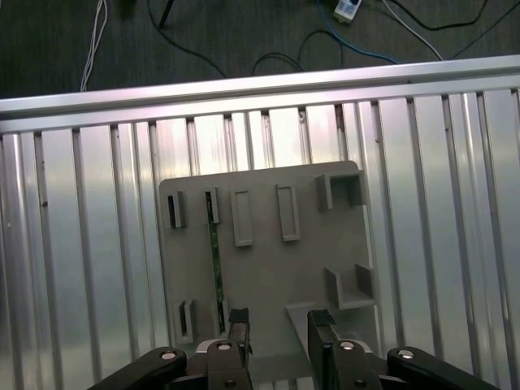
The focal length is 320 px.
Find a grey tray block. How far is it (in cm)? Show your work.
Location: (271, 274)
Endpoints: (164, 273), (367, 253)
Size in the image = sqrt((367 - 164)^2 + (273 - 253)^2) = 204 px
True size ≈ 20.9 cm
Distance = focal length * true size / size in the image = 320 * 20.9 / 204 = 32.8 cm
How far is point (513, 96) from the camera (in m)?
0.357
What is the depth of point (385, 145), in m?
0.346
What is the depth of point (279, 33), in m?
1.204
